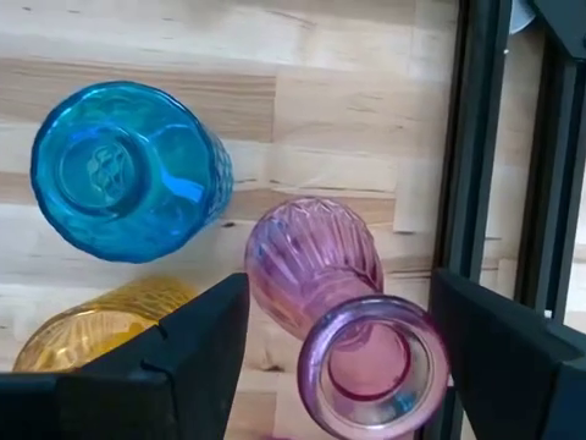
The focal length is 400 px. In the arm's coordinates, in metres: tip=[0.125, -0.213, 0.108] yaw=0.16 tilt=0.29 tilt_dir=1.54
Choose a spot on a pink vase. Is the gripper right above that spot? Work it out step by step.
Pink vase: pixel (372, 359)
Where the gripper would land: (341, 287)
Gap right in the picture ~ 0.006 m
Gap up in the picture ~ -0.014 m
Picture right, in the arm's axes = (cos(yaw), sin(yaw)) = (cos(0.16), sin(0.16)) = (0.987, 0.159)
Picture up, in the arm's axes = (-sin(yaw), cos(yaw)) = (-0.159, 0.987)
Move = gap right * picture right + gap up * picture up = 0.006 * (0.987, 0.159) + (-0.014) * (-0.159, 0.987) = (0.008, -0.013) m
Target = tip + move = (0.125, -0.213) + (0.008, -0.013) = (0.133, -0.226) m
Length of the move = sqrt(0.008**2 + (-0.013)**2) = 0.015 m
Lined up (within 0.02 m)? 0.015 < 0.02, so yes
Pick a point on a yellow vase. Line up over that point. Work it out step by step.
Yellow vase: pixel (90, 329)
Where the gripper would land: (341, 287)
Gap right in the picture ~ -0.086 m
Gap up in the picture ~ -0.024 m
Picture right, in the arm's axes = (cos(yaw), sin(yaw)) = (cos(0.16), sin(0.16)) = (0.987, 0.159)
Picture up, in the arm's axes = (-sin(yaw), cos(yaw)) = (-0.159, 0.987)
Move = gap right * picture right + gap up * picture up = -0.086 * (0.987, 0.159) + (-0.024) * (-0.159, 0.987) = (-0.081, -0.037) m
Target = tip + move = (0.125, -0.213) + (-0.081, -0.037) = (0.044, -0.250) m
Length of the move = sqrt((-0.081)**2 + (-0.037)**2) = 0.089 m
Lined up to begin with (within 0.02 m)? 0.089 >= 0.02, so no
